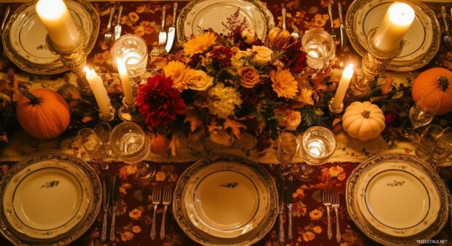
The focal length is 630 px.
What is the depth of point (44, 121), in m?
1.64
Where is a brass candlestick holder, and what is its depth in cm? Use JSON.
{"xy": [372, 67], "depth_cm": 167.3}
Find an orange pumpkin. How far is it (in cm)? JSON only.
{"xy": [43, 113], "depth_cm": 162.7}
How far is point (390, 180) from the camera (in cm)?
164.9
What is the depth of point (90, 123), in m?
1.70
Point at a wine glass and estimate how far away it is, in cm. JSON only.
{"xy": [132, 148], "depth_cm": 165.6}
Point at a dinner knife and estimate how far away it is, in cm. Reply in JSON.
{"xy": [106, 204], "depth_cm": 161.6}
